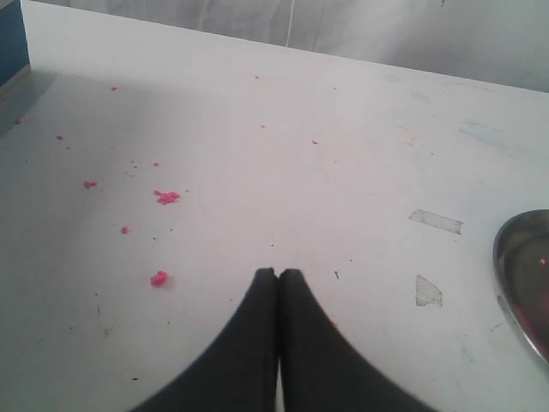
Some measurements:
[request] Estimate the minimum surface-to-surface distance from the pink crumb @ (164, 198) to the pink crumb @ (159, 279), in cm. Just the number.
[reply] 7.3
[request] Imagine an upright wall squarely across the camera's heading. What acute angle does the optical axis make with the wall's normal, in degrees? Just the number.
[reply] 40
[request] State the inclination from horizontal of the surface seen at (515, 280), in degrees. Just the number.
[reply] 7
